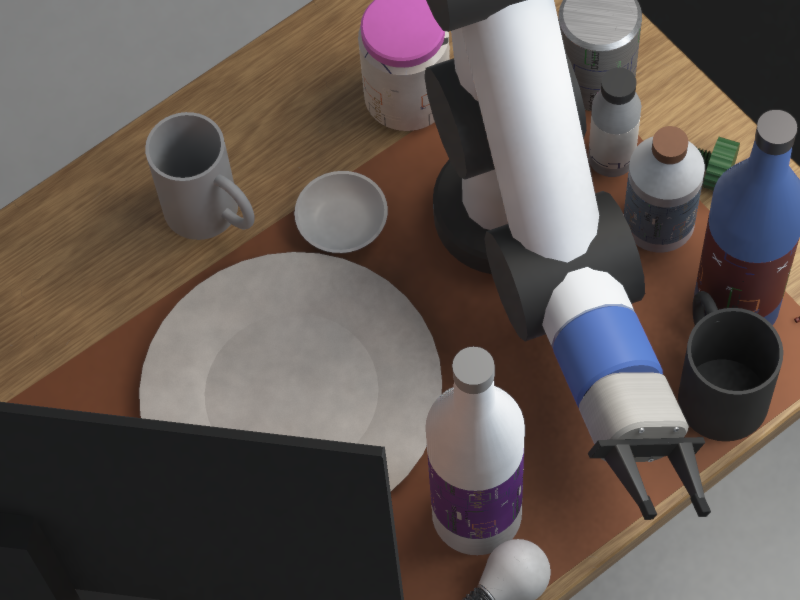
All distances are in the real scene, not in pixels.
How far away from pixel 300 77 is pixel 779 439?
2.931 ft

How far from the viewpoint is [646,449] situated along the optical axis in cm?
166.4

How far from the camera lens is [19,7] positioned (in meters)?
2.90

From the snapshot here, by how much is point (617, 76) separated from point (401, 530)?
1.416ft

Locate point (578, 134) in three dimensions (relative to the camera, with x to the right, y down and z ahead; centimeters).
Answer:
(14.2, -13.1, 167.9)

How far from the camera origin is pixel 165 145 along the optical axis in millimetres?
1875

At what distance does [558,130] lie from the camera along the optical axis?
65.08 inches

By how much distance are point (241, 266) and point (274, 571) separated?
1.362 feet

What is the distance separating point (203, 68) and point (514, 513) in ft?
4.17

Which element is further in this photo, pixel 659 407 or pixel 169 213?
pixel 169 213

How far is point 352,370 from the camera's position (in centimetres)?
184.7

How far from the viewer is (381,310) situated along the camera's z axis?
1.86 metres

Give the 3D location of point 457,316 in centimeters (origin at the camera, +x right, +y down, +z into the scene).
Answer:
(5.1, 1.5, 187.0)

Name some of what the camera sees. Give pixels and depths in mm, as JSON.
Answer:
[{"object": "bottle", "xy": [614, 123], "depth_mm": 1844}]

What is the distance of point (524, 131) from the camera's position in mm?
1647

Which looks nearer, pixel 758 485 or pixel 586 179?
pixel 586 179

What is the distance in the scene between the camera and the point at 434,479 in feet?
5.47
